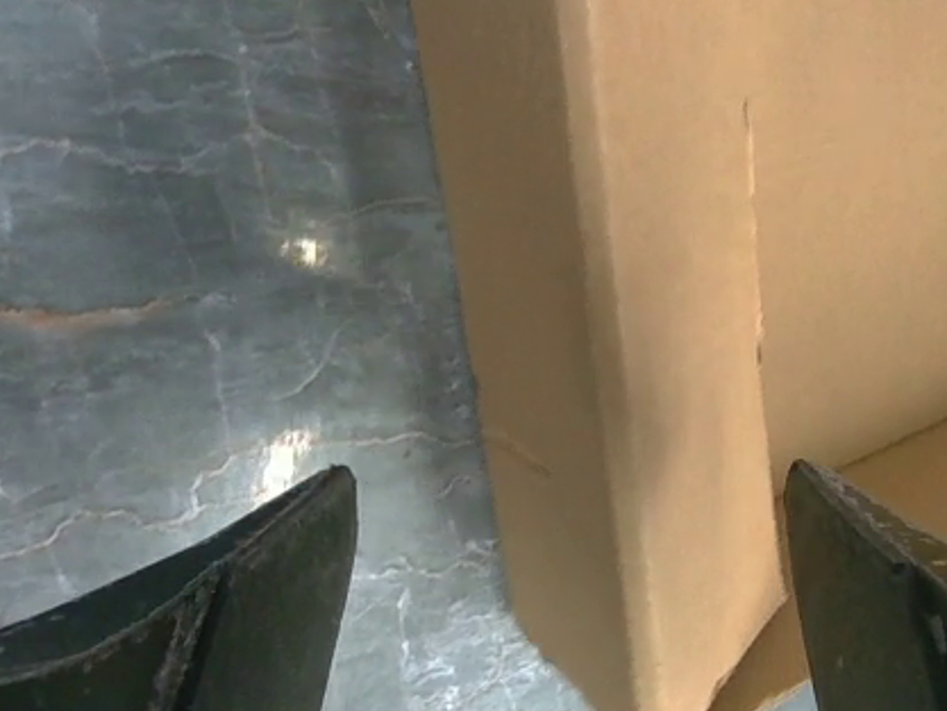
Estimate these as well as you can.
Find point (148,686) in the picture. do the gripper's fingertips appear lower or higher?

In the picture, the gripper's fingertips appear higher than point (148,686).

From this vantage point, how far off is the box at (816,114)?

Somewhere near 23.6 centimeters.

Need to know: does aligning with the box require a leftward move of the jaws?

No

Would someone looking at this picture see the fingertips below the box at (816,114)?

Yes.

